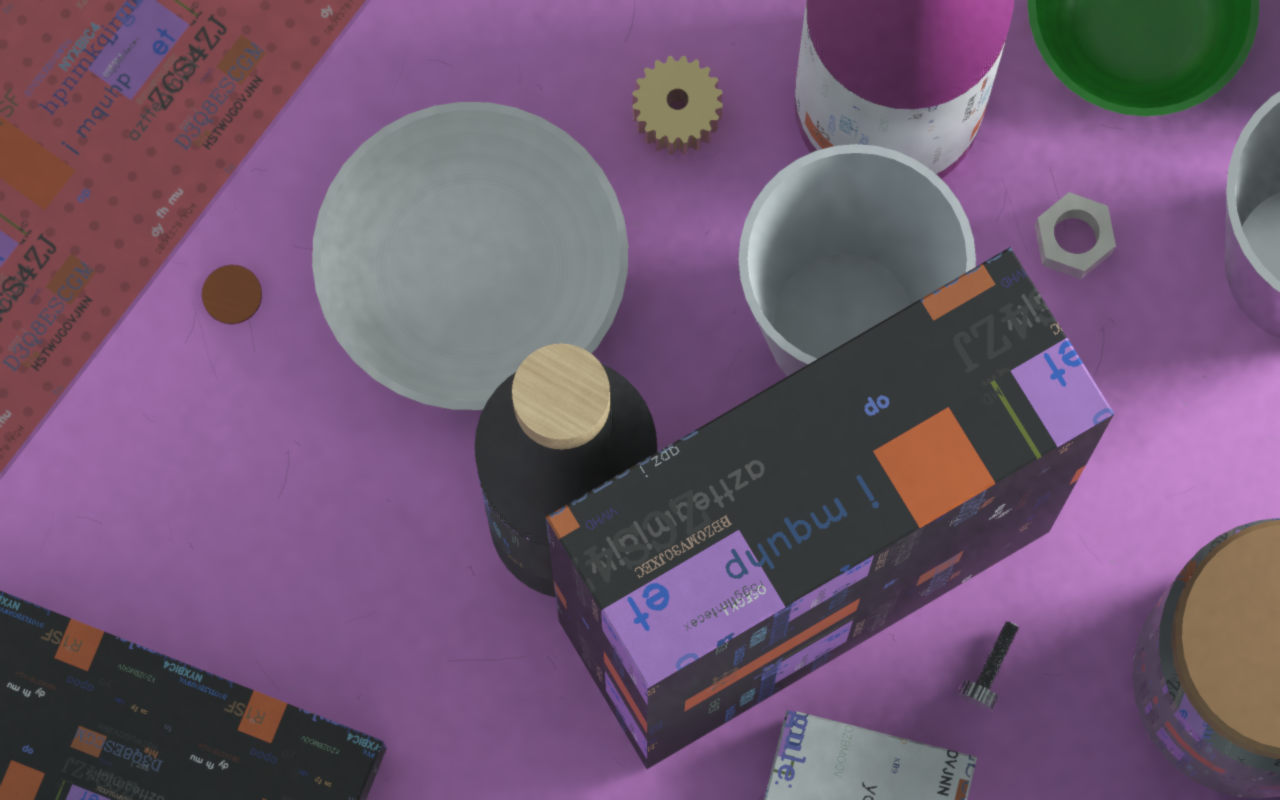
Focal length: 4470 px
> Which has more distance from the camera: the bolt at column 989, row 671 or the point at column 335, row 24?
the point at column 335, row 24
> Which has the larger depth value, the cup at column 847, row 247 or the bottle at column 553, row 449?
the cup
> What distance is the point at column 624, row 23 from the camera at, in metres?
1.64 m
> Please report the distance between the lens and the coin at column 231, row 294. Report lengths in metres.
1.61 m
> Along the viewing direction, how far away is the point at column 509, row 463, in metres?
1.44 m
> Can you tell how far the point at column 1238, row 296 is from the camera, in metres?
1.60 m
